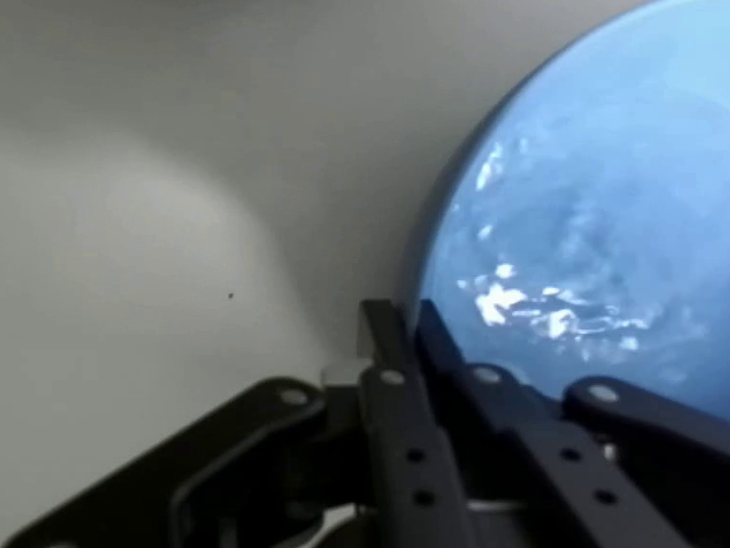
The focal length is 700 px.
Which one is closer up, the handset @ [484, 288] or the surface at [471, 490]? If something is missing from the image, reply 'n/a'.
n/a
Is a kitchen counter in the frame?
yep
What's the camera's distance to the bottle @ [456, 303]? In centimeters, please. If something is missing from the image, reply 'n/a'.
n/a
